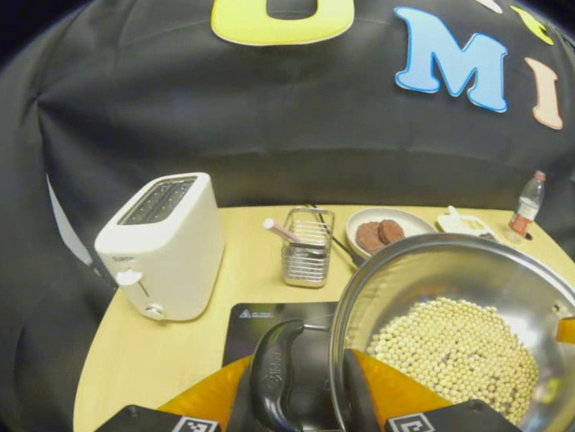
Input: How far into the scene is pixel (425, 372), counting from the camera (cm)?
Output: 13.7 cm
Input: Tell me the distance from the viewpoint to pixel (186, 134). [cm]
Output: 52.1 cm
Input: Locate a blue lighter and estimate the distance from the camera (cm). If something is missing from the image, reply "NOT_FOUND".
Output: NOT_FOUND
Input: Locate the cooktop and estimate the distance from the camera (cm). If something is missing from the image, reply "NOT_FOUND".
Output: (255, 324), 29.7 cm
